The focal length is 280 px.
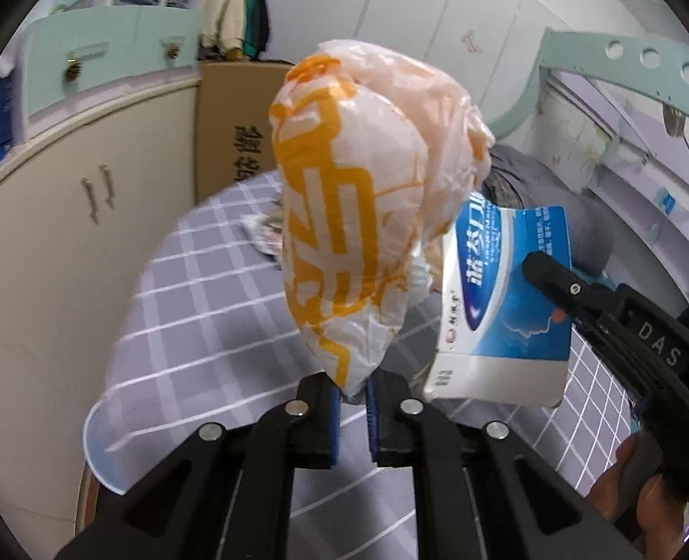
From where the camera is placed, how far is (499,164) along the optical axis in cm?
121.0

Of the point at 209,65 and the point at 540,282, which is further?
the point at 209,65

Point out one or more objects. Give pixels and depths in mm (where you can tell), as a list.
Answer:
- orange-and-white plastic bag (348, 197): 59 mm
- flattened blue-and-white carton (507, 306): 136 mm
- beige cabinet (76, 206)

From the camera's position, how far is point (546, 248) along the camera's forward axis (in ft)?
0.433

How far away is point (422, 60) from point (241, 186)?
1481 millimetres

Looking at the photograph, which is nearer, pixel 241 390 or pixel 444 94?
pixel 444 94

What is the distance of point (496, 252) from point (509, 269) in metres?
0.013

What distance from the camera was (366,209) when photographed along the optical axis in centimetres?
6.1

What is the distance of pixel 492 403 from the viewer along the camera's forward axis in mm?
165

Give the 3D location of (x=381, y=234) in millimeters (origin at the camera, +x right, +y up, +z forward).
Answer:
(9, 11, 66)

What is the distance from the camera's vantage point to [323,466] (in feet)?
0.206

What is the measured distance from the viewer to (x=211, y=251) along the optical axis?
0.211 m

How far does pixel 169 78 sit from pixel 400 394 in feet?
3.632

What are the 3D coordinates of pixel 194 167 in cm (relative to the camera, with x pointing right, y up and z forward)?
(-59.4, 44.6, 92.2)

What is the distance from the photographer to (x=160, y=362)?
0.446 feet

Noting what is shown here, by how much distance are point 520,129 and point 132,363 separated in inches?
77.38

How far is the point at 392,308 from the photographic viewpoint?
0.083 m

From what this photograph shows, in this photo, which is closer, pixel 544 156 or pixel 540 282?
pixel 540 282
